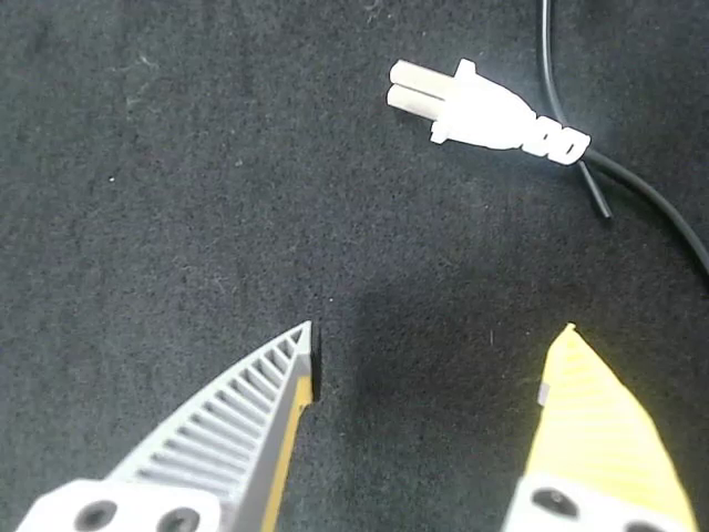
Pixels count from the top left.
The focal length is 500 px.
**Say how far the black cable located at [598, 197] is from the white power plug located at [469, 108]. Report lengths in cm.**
Approximately 4.5 centimetres

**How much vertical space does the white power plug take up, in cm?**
Approximately 2.0 centimetres

